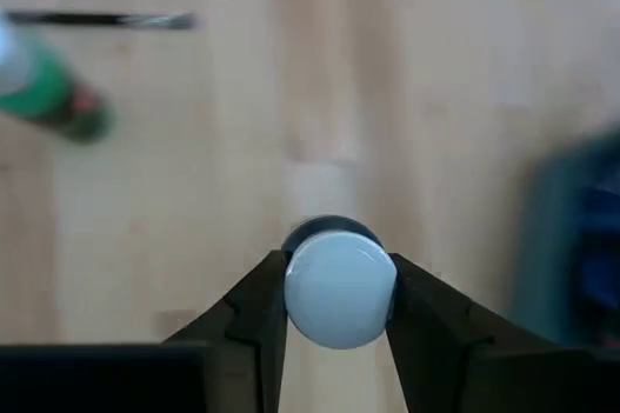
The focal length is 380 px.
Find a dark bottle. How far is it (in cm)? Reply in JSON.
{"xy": [337, 282], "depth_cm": 8.8}
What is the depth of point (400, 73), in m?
0.251
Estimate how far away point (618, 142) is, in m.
0.208
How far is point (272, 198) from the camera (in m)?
0.235
